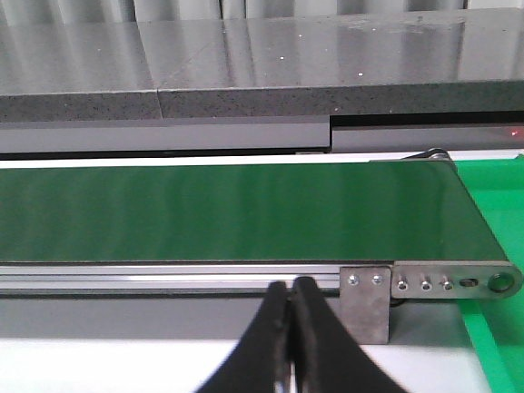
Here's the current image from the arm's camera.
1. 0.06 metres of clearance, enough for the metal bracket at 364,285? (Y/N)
Y
